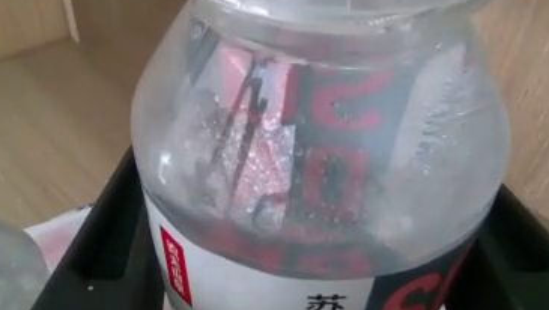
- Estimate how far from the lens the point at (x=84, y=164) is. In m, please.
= 0.311
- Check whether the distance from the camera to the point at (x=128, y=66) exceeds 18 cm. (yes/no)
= yes
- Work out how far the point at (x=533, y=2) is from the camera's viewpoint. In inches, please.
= 10.6
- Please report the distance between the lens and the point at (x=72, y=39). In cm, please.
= 41.9
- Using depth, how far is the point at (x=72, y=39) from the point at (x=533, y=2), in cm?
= 35.2
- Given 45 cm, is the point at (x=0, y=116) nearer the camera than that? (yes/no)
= yes
